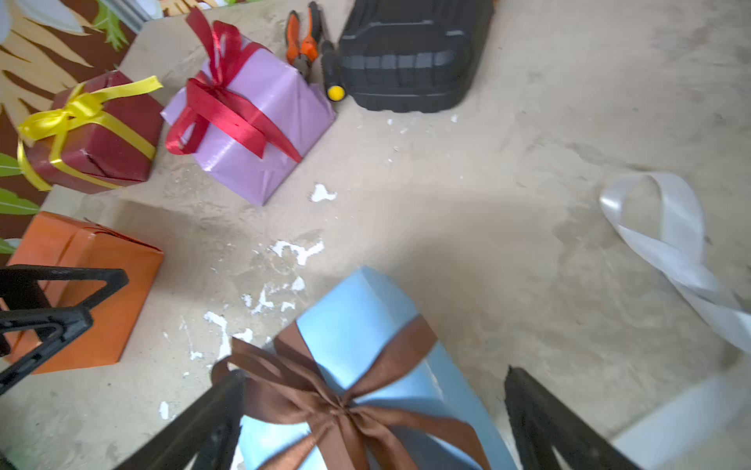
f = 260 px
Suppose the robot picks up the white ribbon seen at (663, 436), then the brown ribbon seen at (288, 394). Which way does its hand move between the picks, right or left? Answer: left
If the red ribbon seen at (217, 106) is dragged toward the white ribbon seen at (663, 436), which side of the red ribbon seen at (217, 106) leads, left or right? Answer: right
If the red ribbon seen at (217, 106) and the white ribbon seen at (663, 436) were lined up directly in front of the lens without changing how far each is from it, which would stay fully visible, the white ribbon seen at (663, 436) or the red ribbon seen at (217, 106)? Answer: the white ribbon
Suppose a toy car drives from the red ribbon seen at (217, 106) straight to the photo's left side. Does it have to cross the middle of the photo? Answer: no
